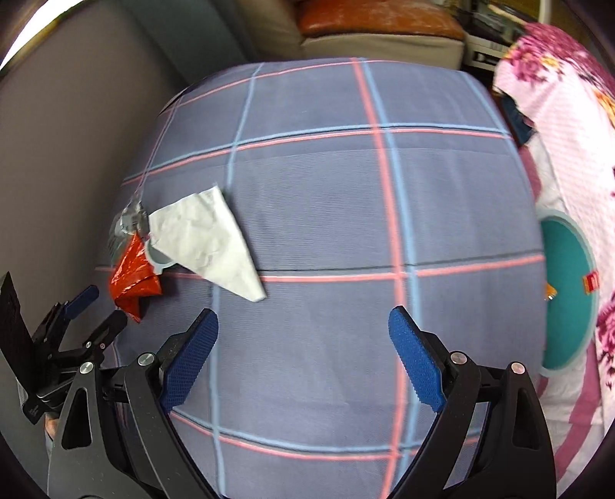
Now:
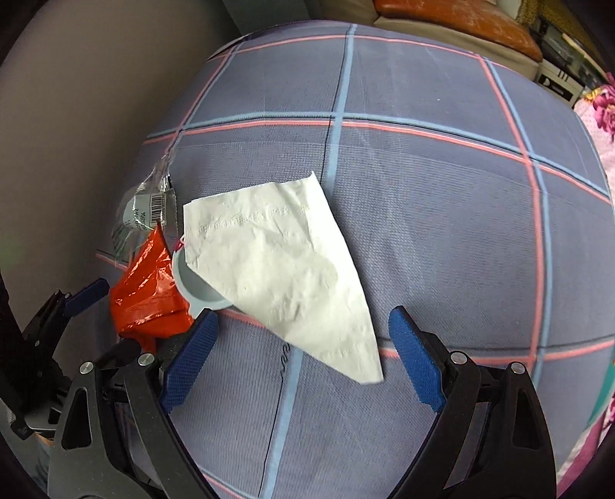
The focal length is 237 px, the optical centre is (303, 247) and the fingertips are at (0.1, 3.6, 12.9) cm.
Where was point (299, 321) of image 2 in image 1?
[210, 265]
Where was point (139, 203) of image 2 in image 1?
[124, 220]
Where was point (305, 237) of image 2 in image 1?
[212, 219]
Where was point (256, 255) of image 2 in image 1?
[187, 234]
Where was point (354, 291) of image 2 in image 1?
[239, 244]
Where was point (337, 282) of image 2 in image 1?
[230, 240]
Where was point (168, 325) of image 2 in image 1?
[145, 286]
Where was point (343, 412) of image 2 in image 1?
[246, 326]
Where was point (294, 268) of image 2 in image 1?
[207, 237]
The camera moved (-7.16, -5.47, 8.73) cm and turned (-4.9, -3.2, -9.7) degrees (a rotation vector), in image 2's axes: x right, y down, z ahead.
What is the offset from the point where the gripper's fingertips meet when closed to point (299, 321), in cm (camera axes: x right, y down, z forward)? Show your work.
Match in image 1: (210, 265)
Lens distortion: small
With the camera's turn undone = (210, 265) rotated by (4.9, 3.2, 9.7) degrees = (225, 230)
Shift in y = 230 - 321 = -91 px
Pixels from centre = 230 - 247 = -17 px
Depth = (focal length * move down - pixels from centre * move ahead) / shift = (237 * (-5.47) - (-17) * 8.73) / (-91) = (-1296.39 - (-148.41)) / (-91) = -1147.98 / (-91) = 12.6 cm
Right of the camera ≈ -0.2 cm
Down from the camera ≈ 4.1 cm
From the fingertips = (right, down, depth) - fingertips = (-0.2, 4.1, 12.6) - (0.1, 3.6, 12.9) = (-0.3, 0.5, -0.3) cm
Is that point where the fingertips would close? yes
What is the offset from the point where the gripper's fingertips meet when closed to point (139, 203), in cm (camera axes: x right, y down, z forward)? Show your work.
Match in image 1: (124, 220)
Lens distortion: too large to triangulate
Estimated depth ≈ 14.9 cm
Right of the camera ≈ -12.7 cm
Down from the camera ≈ -3.4 cm
From the fingertips = (right, down, depth) - fingertips = (-12.7, -3.4, 14.9) - (0.1, 3.6, 12.9) = (-12.8, -7.0, 2.0) cm
Is that point where the fingertips would close? no
